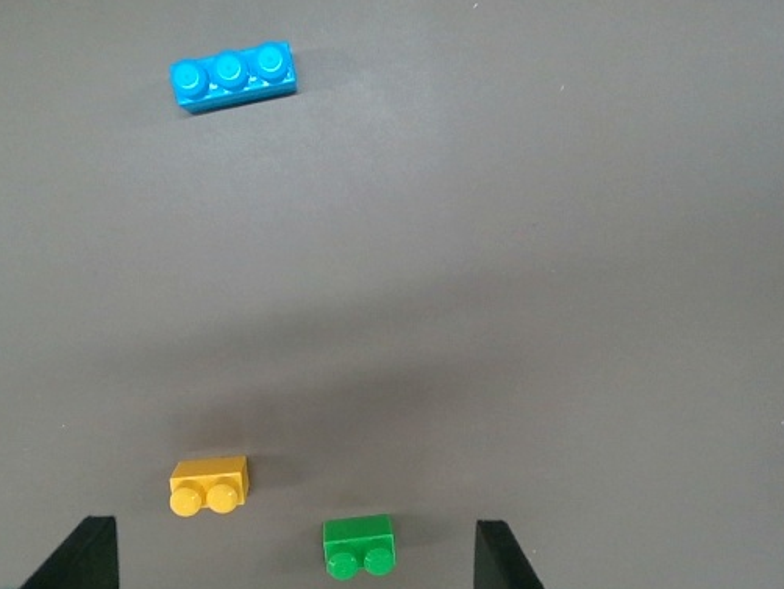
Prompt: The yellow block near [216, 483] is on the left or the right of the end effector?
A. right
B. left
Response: B.

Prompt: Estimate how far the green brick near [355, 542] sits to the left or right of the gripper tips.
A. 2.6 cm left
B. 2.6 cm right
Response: B.

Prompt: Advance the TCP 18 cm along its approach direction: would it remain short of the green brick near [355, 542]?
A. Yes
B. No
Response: A.

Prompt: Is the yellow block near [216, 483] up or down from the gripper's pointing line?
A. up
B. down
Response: B.

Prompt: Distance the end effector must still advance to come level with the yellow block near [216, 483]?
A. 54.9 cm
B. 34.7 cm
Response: B.

